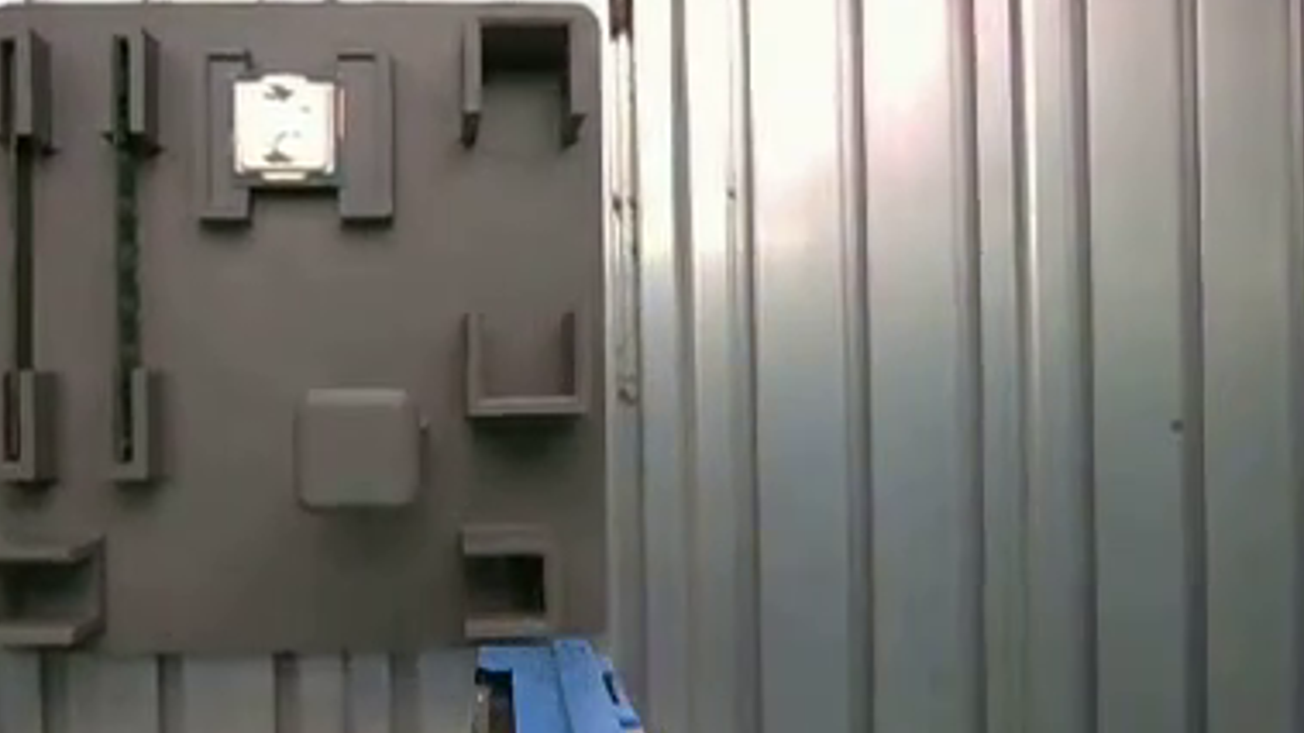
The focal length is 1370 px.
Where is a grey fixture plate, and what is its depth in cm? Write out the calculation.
Location: (301, 318)
Edge pixels: (290, 5), (290, 652)
Size in pixels = 652 - 5 = 647 px
Physical size ~ 21.7 cm
Distance = focal length * physical size / size in pixels = 1370 * 21.7 / 647 = 45.9 cm
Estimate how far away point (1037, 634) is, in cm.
47.6
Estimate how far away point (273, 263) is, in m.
0.456
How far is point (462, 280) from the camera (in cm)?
45.9
